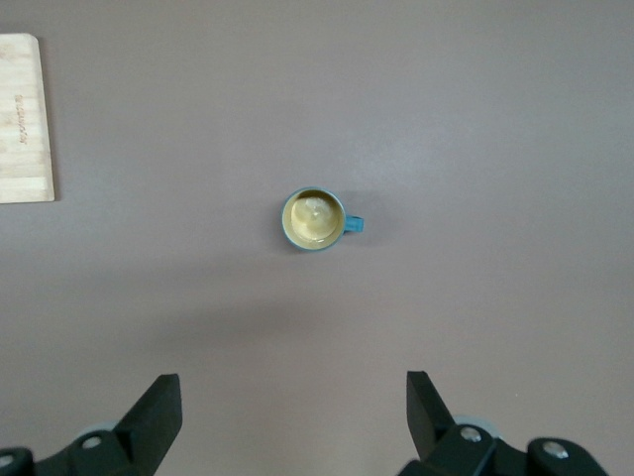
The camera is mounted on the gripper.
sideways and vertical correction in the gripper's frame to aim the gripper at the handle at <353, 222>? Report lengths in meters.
Shift 0.063 meters right and 0.039 meters up.
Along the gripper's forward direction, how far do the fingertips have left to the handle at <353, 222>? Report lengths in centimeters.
Close to 39.4 centimeters.
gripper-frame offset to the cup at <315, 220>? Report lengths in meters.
Move the gripper 0.009 meters right, 0.040 meters up and 0.413 meters forward.
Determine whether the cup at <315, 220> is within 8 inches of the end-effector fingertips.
no
